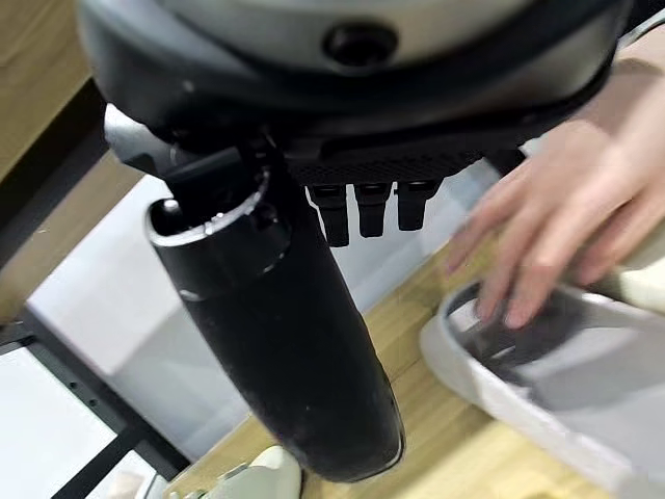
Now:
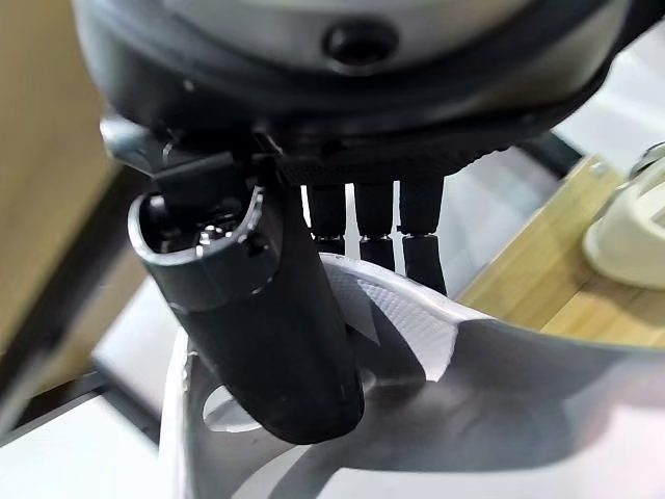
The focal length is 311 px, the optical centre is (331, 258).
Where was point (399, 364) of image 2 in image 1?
hidden
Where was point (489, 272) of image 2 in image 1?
[436, 261]
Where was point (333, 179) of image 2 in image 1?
on the gripper
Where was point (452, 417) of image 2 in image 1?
hidden
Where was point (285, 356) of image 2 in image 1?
on the gripper
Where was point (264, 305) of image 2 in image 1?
on the gripper
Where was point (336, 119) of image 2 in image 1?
on the gripper
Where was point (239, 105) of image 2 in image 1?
on the gripper
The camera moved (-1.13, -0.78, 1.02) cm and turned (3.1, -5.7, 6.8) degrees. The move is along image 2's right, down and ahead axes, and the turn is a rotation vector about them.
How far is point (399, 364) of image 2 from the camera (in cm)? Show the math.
Match in image 1: hidden, so can't triangulate
Depth ≈ 11.1 cm
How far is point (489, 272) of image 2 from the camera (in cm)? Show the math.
Match in image 1: (436, 261)
Lens distortion: small
With the camera's turn undone = (436, 261) rotated by (-3.1, 5.7, -6.8) degrees = (472, 263)
Shift in x = 472 - 489 = -17 px
Pixels from centre = 472 - 331 = 141 px
Depth = (focal length × move right - pixels from centre × move ahead) / shift = (311 × (-1.13) - 141 × 1.02) / (-17) = (-351.43 - 143.82) / (-17) = -495.25 / (-17) = 29.1 cm
